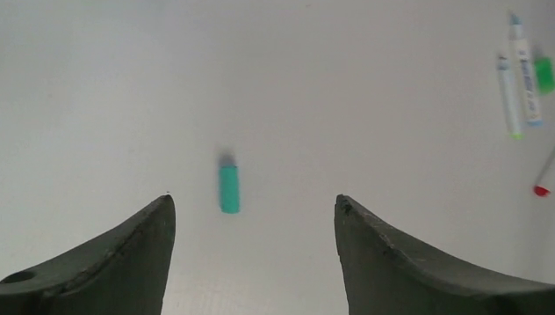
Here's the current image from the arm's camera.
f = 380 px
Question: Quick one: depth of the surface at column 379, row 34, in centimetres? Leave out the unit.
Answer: 29.5

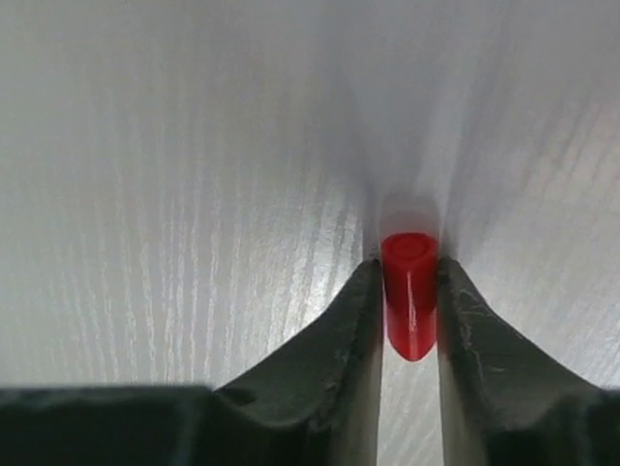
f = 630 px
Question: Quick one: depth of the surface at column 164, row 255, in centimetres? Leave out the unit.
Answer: 16.0

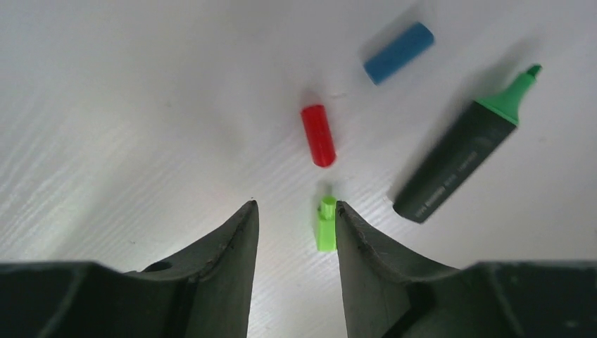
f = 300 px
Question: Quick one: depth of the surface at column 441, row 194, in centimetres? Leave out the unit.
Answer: 16.8

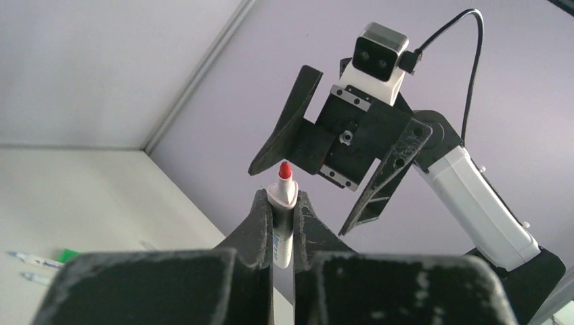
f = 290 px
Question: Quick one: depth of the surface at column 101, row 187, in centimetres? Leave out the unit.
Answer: 62.2

